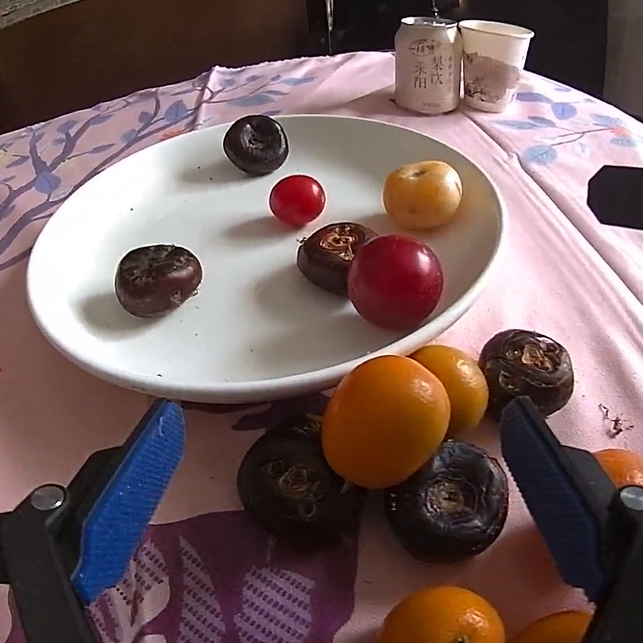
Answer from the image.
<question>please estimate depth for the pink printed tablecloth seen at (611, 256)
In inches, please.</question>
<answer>It's 10 in away.</answer>
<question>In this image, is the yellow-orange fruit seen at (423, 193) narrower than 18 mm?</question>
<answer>no</answer>
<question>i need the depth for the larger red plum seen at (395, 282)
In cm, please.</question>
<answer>About 17 cm.</answer>
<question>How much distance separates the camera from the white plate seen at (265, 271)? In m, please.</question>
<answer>Somewhere near 0.24 m.</answer>
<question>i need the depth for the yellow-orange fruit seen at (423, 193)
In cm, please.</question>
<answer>24 cm or so.</answer>
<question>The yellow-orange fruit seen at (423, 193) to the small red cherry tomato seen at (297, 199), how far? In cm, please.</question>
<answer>My estimate is 7 cm.</answer>
